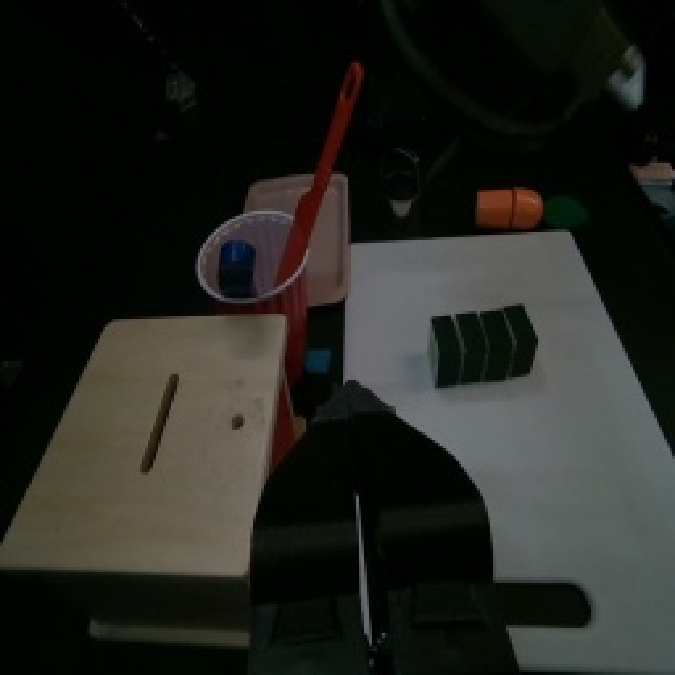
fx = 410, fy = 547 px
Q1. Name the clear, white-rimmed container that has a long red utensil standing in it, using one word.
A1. Cup

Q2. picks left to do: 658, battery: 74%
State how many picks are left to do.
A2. 658 picks

Q3. How far does the surface at (267, 391) lie from the point of view of this shot? Give it in centimeters. Tell me briefly.
A3. The surface at (267, 391) sits about 25.1 centimetres away.

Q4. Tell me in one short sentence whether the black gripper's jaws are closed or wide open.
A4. The gripper's jaws are almost fully closed.

Q5. The spot at (483, 346) — depth? Give it in centimeters. Tell me briefly.
A5. It's roughly 34.4 centimetres from the lens.

Q6. Of the two, the surface at (560, 613) and the surface at (420, 309), which one is farther back? Tell me briefly.
A6. The surface at (420, 309) is further.

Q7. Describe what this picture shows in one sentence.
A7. In a dim scene, a black gripper reaches over a white board holding a row of dark green pieces, beside a slotted wooden box, a cup with a red utensil in it, and an orange object farther back.

